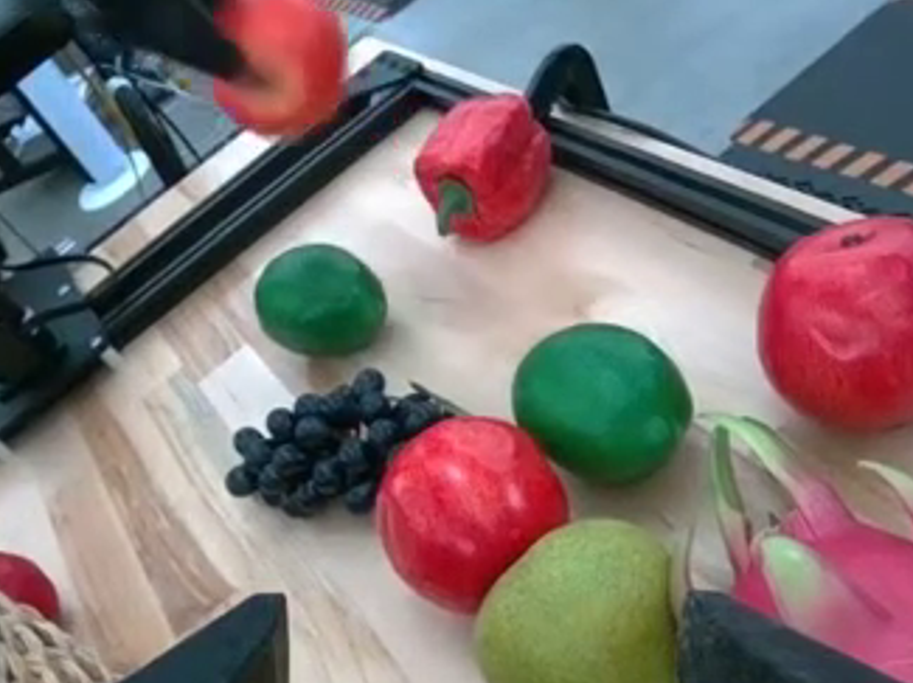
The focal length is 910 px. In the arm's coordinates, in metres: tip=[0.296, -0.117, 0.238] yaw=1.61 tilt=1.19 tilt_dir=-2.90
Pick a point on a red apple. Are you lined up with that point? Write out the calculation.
Red apple: pixel (872, 333)
Where the gripper would land if it went straight down: below the picture
Error right in the picture: about 0.096 m
Error up in the picture: about 0.208 m
Picture right, in the arm's axes = (cos(yaw), sin(yaw)) = (cos(1.61), sin(1.61)) = (-0.039, 0.999)
Picture up, in the arm's axes = (-sin(yaw), cos(yaw)) = (-0.999, -0.039)
Move = error right * picture right + error up * picture up = 0.096 * (-0.039, 0.999) + 0.208 * (-0.999, -0.039) = (-0.212, 0.088) m
New position = tip + move = (0.296, -0.117) + (-0.212, 0.088) = (0.084, -0.029) m
Distance to move = sqrt((-0.212)^2 + 0.088^2) = 0.230 m
Lined up (within 0.02 m)? 0.230 >= 0.02, so no
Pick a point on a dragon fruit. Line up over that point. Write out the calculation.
Dragon fruit: pixel (877, 594)
Where the gripper would land if it went straight down: below the picture
Error right in the picture: about 0.060 m
Error up in the picture: about 0.090 m
Picture right, in the arm's axes = (cos(yaw), sin(yaw)) = (cos(1.61), sin(1.61)) = (-0.039, 0.999)
Picture up, in the arm's axes = (-sin(yaw), cos(yaw)) = (-0.999, -0.039)
Move = error right * picture right + error up * picture up = 0.060 * (-0.039, 0.999) + 0.090 * (-0.999, -0.039) = (-0.092, 0.056) m
New position = tip + move = (0.296, -0.117) + (-0.092, 0.056) = (0.204, -0.061) m
Distance to move = sqrt((-0.092)^2 + 0.056^2) = 0.108 m
Already lined up (within 0.02 m)? 0.108 >= 0.02, so no
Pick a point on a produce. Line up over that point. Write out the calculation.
Produce: pixel (577, 611)
Where the gripper would land if it went straight down: below the picture
Error right in the picture: about -0.029 m
Error up in the picture: about 0.126 m
Picture right, in the arm's axes = (cos(yaw), sin(yaw)) = (cos(1.61), sin(1.61)) = (-0.039, 0.999)
Picture up, in the arm's axes = (-sin(yaw), cos(yaw)) = (-0.999, -0.039)
Move = error right * picture right + error up * picture up = -0.029 * (-0.039, 0.999) + 0.126 * (-0.999, -0.039) = (-0.125, -0.034) m
New position = tip + move = (0.296, -0.117) + (-0.125, -0.034) = (0.171, -0.151) m
Distance to move = sqrt((-0.125)^2 + (-0.034)^2) = 0.130 m
Already lined up (within 0.02 m)? 0.130 >= 0.02, so no
